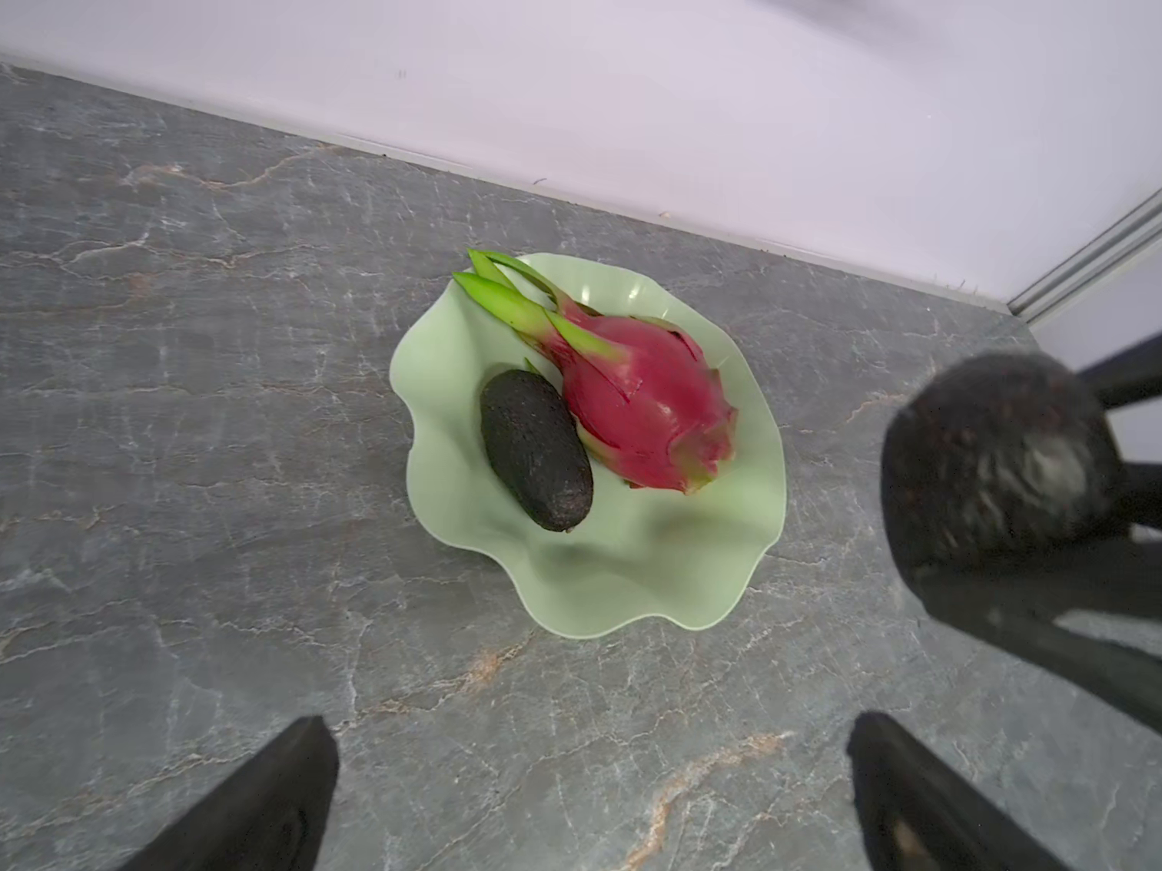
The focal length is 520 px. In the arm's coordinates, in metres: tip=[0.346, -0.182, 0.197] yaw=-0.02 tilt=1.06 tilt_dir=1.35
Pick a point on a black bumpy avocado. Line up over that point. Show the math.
Black bumpy avocado: at (532, 446)
Where the gripper would land: (442, 783)
Offset right in the image ≈ 0.023 m
Offset up in the image ≈ 0.146 m
Image right, in the arm's axes = (cos(yaw), sin(yaw)) = (cos(-0.02), sin(-0.02)) = (1.000, -0.020)
Image up, in the arm's axes = (-sin(yaw), cos(yaw)) = (0.020, 1.000)
Move = offset right × image right + offset up × image up = 0.023 × (1.000, -0.020) + 0.146 × (0.020, 1.000) = (0.026, 0.146) m
Goal = tip + move = (0.346, -0.182) + (0.026, 0.146) = (0.372, -0.036) m
Distance to move = √(0.026² + 0.146²) = 0.148 m
Lined up before moving (within 0.02 m)? 0.148 ≥ 0.02, so no
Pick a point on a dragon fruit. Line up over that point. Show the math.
Dragon fruit: at (645, 395)
Where the gripper would land: (442, 783)
Offset right in the image ≈ 0.073 m
Offset up in the image ≈ 0.163 m
Image right, in the arm's axes = (cos(yaw), sin(yaw)) = (cos(-0.02), sin(-0.02)) = (1.000, -0.020)
Image up, in the arm's axes = (-sin(yaw), cos(yaw)) = (0.020, 1.000)
Move = offset right × image right + offset up × image up = 0.073 × (1.000, -0.020) + 0.163 × (0.020, 1.000) = (0.076, 0.162) m
Goal = tip + move = (0.346, -0.182) + (0.076, 0.162) = (0.422, -0.020) m
Distance to move = √(0.076² + 0.162²) = 0.179 m
Lined up before moving (within 0.02 m)? 0.179 ≥ 0.02, so no
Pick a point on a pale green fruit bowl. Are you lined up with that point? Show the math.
Pale green fruit bowl: at (665, 551)
Where the gripper would land: (442, 783)
Offset right in the image ≈ 0.112 m
Offset up in the image ≈ 0.110 m
Image right, in the arm's axes = (cos(yaw), sin(yaw)) = (cos(-0.02), sin(-0.02)) = (1.000, -0.020)
Image up, in the arm's axes = (-sin(yaw), cos(yaw)) = (0.020, 1.000)
Move = offset right × image right + offset up × image up = 0.112 × (1.000, -0.020) + 0.110 × (0.020, 1.000) = (0.114, 0.108) m
Goal = tip + move = (0.346, -0.182) + (0.114, 0.108) = (0.460, -0.074) m
Distance to move = √(0.114² + 0.108²) = 0.157 m
Lined up (within 0.02 m)? 0.157 ≥ 0.02, so no
